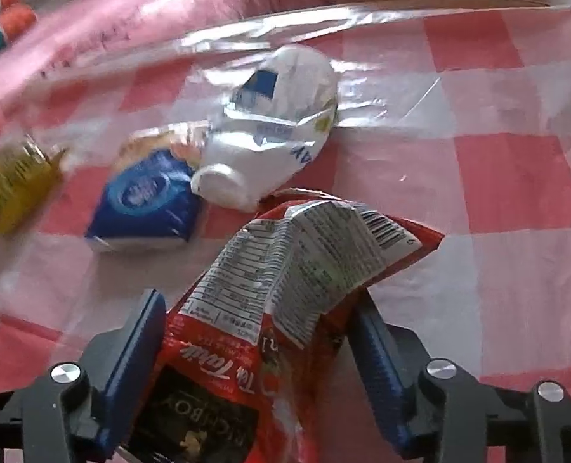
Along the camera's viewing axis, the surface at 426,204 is 0.152 metres out.
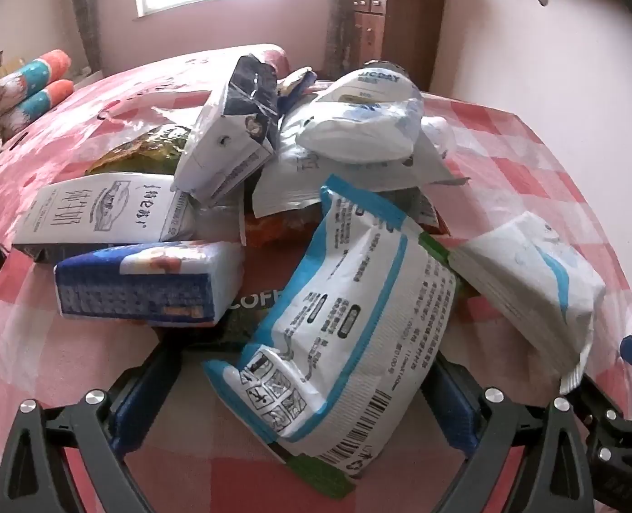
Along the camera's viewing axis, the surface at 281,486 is 0.076 metres out.
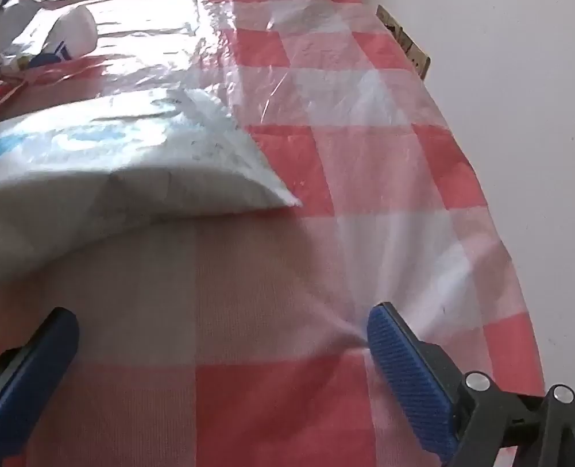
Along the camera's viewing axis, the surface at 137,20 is 0.206 metres out.
